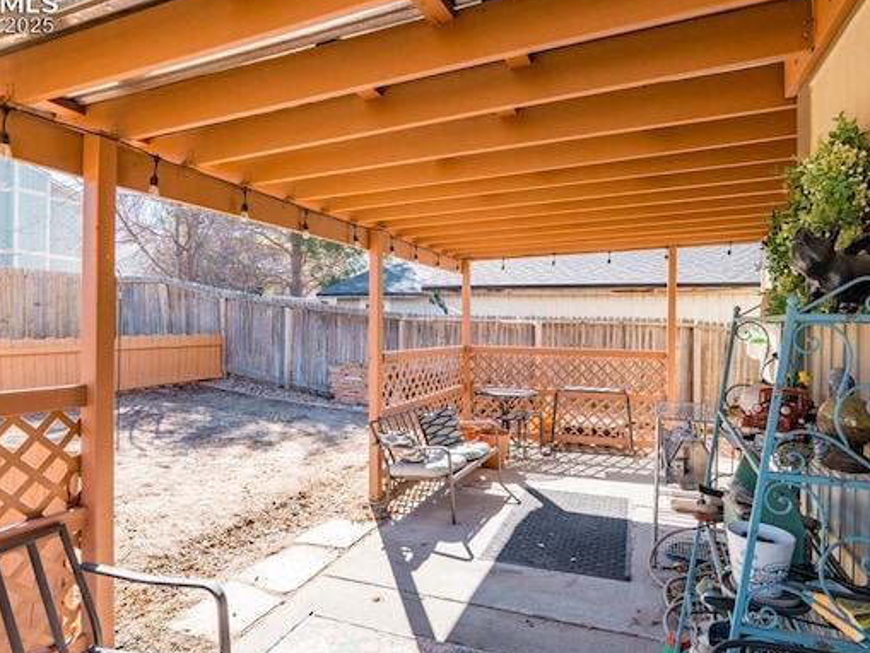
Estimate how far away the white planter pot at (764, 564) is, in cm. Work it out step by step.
Endpoints: (760, 523), (760, 598)
Actual size ≈ 20.3 cm
Size in the image = 598 − 523 = 75 px
Focal length ≈ 570 px
Depth = focal length × actual size / size in the image = 570 × 20.3 / 75 = 154.3 cm
